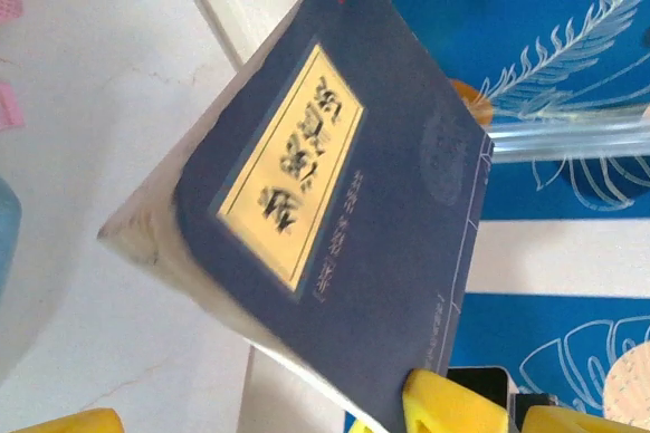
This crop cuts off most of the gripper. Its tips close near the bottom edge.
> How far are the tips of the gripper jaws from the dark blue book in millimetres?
63 mm.
